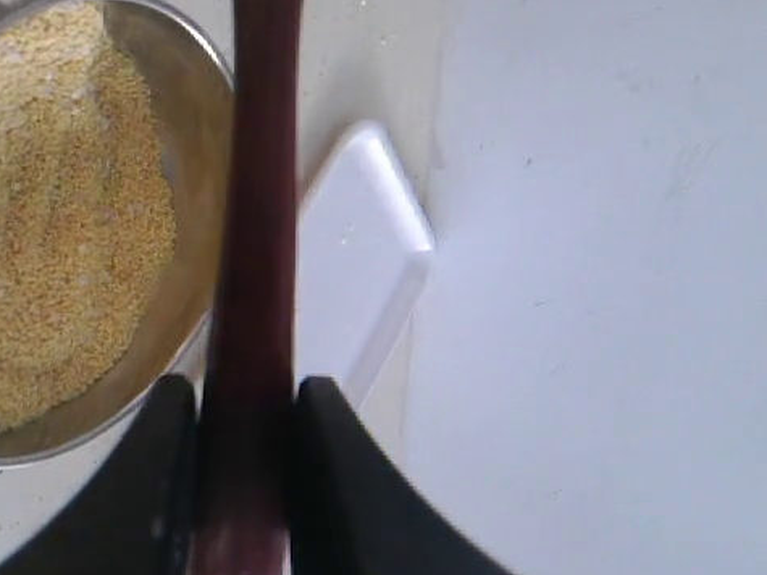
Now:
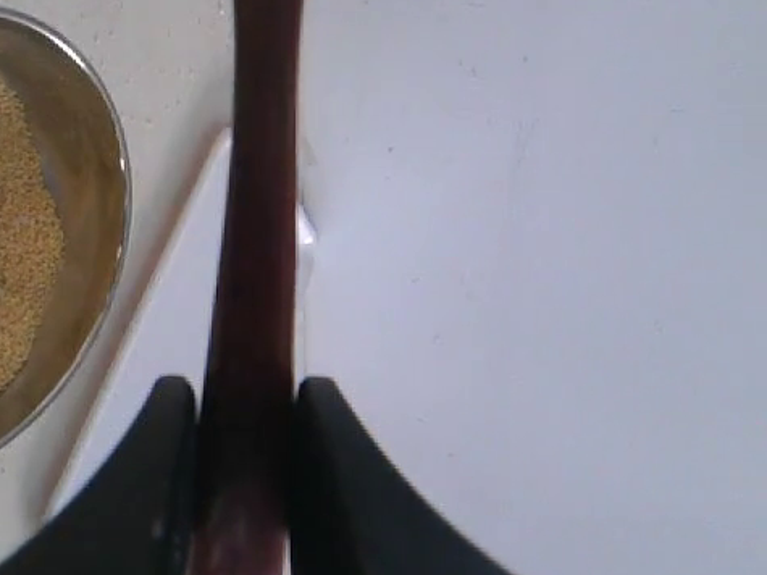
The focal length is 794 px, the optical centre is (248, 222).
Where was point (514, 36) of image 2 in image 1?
[686, 51]
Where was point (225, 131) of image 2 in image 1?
[352, 128]
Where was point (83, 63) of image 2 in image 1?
[214, 54]
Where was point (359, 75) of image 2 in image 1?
[502, 78]
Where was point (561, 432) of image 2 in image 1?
[684, 486]
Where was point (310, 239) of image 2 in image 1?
[428, 246]
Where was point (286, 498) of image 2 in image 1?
on the gripper
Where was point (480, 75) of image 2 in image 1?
[641, 91]
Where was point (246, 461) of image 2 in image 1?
moved
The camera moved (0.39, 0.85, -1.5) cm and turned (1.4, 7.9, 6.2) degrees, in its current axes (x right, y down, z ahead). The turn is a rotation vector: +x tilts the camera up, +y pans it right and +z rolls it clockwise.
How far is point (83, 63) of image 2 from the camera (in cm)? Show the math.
In image 1: (214, 54)
Lens distortion: small
With the camera's turn undone = (214, 54) rotated by (-1.4, -7.9, -6.2) degrees = (86, 82)
Disparity in y = 82 - 63 = 19 px
Pixels from centre = 82 - 222 = -140 px
Depth = (focal length * move down - pixels from centre * move ahead) / disparity = (794 * 0.85 - (-140) * (-1.5)) / 19 = (674.9 - 210) / 19 = 464.9 / 19 = 24.5 cm
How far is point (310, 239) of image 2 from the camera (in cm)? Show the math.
In image 1: (428, 246)
Lens distortion: small
With the camera's turn undone = (428, 246) rotated by (-1.4, -7.9, -6.2) degrees = (319, 251)
Disparity in y = 251 - 239 = 12 px
Pixels from centre = 251 - 222 = 29 px
Depth = (focal length * move down - pixels from centre * move ahead) / disparity = (794 * 0.85 - 29 * (-1.5)) / 12 = (674.9 - (-43.5)) / 12 = 718.4 / 12 = 59.9 cm
